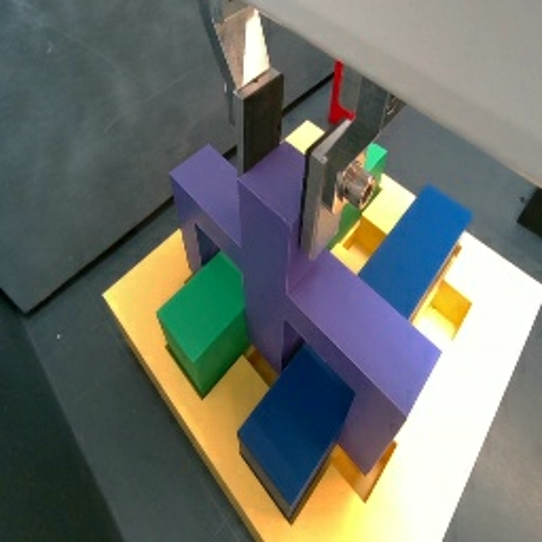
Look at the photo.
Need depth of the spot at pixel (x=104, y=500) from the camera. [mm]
around 223 millimeters
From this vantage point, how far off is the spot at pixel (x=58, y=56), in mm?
around 295 millimeters
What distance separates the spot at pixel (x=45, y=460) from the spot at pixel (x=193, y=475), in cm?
around 9.2 centimeters
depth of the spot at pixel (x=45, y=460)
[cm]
around 19.9 centimeters
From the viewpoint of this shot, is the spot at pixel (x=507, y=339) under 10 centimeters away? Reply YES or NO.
NO
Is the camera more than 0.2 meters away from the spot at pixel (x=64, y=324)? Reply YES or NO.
YES
